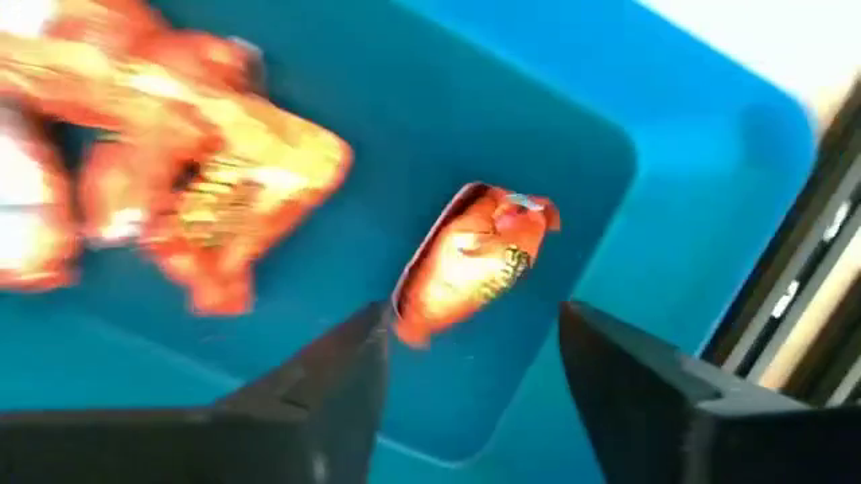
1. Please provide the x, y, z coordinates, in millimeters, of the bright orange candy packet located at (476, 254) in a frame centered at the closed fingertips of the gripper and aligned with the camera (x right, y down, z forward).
(3, -14, 52)
